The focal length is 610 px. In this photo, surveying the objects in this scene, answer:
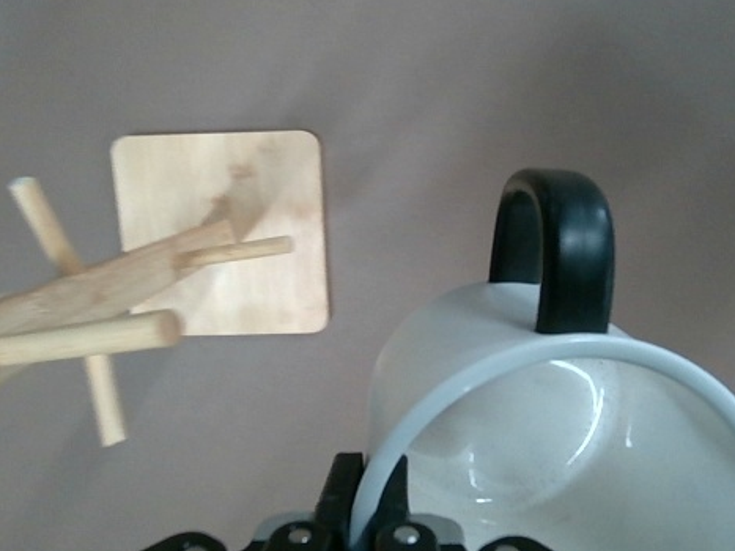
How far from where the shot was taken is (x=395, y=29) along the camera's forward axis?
46.2 cm

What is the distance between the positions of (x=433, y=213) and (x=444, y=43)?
0.425 feet

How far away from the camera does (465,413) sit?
8.28 inches

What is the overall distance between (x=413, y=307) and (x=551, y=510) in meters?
0.306

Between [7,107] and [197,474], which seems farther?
[197,474]

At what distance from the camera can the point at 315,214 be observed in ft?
1.590

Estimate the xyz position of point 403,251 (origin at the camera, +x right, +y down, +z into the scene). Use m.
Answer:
(0.030, -0.020, 0.494)

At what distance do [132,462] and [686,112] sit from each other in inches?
21.55

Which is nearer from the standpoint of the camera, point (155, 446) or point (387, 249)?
point (387, 249)

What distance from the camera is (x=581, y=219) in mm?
130

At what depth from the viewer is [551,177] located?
5.52 inches

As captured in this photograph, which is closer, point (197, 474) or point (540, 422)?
point (540, 422)

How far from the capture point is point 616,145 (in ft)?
1.529

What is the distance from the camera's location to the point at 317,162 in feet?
1.568

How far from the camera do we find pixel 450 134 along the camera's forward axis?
474 mm

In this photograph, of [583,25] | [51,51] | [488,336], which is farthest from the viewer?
[51,51]

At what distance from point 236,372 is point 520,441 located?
0.357 meters

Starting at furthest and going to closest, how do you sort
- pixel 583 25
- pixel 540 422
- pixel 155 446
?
pixel 155 446, pixel 583 25, pixel 540 422

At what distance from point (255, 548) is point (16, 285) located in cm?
48.6

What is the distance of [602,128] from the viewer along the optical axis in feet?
1.524

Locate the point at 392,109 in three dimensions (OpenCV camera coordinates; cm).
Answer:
(2.0, -12.9, 47.3)

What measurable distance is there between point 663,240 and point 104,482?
1.720 feet

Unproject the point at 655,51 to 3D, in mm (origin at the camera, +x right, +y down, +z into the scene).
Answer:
(220, -171, 450)
